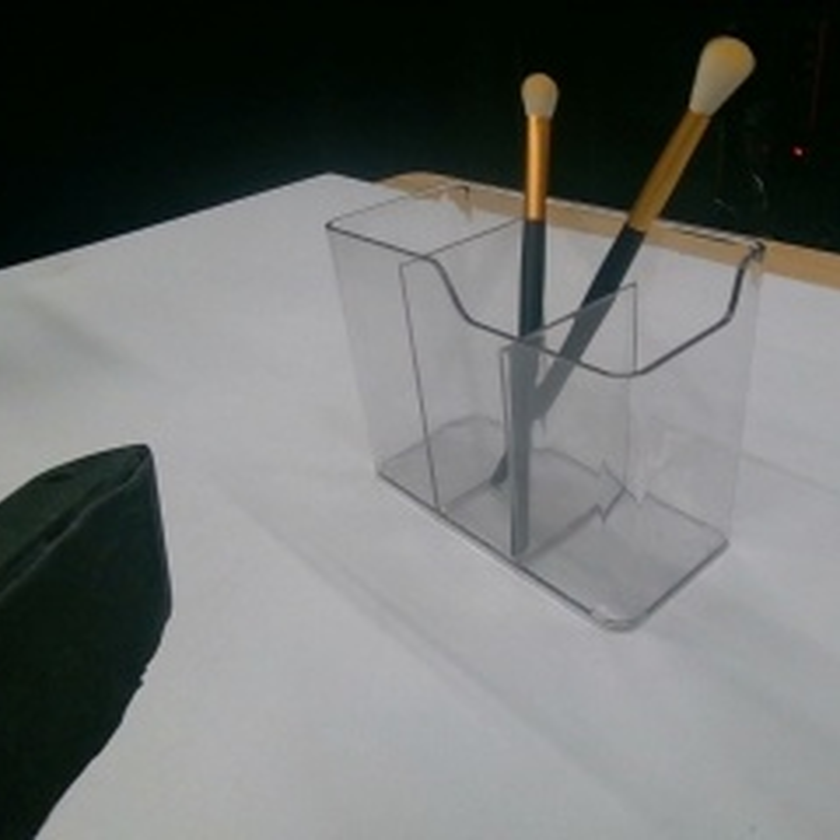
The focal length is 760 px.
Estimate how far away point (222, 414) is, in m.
0.36
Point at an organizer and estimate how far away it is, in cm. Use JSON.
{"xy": [579, 477], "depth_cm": 20.4}
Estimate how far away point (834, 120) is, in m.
1.84
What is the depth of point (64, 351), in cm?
43.7
